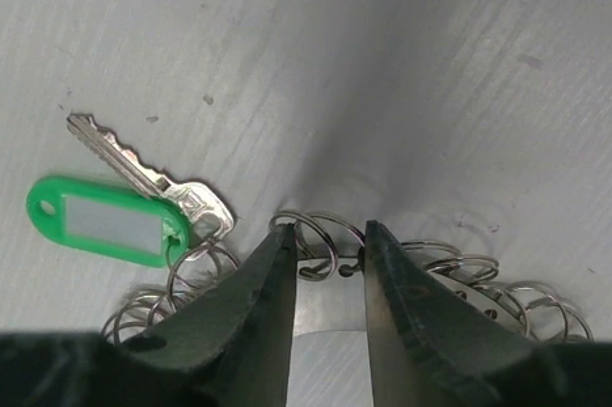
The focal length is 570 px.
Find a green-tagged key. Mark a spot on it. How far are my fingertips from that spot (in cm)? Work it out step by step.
Where the fingertips would meet: pixel (328, 235), depth ≈ 14.9 cm
Green-tagged key: pixel (95, 217), depth ≈ 16.4 cm
Forward = object depth − fingertip depth = 16.4 − 14.9 = 1.5 cm
Right of the fingertips ≈ -6.8 cm
Down from the fingertips ≈ -0.3 cm
Total distance = √(forward² + right² + down²) = √(1.5² + (-6.8)² + (-0.3)²) = 7.0 cm
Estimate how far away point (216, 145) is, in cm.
15.2
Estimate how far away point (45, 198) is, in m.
0.16
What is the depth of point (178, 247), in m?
0.17
